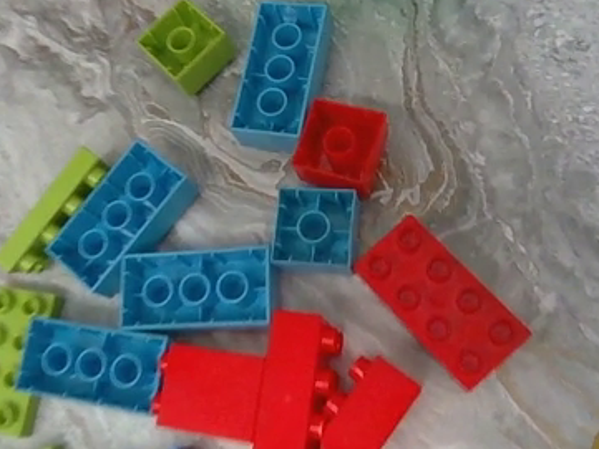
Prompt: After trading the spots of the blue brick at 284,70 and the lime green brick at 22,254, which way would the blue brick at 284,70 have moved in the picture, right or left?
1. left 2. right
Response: 1. left

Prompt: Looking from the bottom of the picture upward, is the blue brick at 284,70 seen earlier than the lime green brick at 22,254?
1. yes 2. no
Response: 2. no

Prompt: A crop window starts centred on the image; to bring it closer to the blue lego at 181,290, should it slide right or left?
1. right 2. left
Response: 2. left

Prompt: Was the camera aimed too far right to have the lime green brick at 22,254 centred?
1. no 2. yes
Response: 2. yes

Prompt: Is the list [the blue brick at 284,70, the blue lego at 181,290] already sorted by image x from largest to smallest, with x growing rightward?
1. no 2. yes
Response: 2. yes

